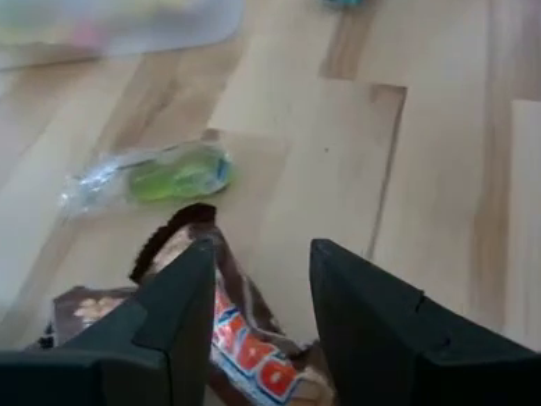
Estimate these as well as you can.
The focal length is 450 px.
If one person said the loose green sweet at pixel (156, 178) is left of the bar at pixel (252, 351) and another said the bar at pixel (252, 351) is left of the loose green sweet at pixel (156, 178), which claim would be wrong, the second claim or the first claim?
the second claim
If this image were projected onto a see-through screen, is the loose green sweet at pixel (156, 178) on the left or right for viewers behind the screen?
right
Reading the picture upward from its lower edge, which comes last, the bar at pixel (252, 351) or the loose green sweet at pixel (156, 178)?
the loose green sweet
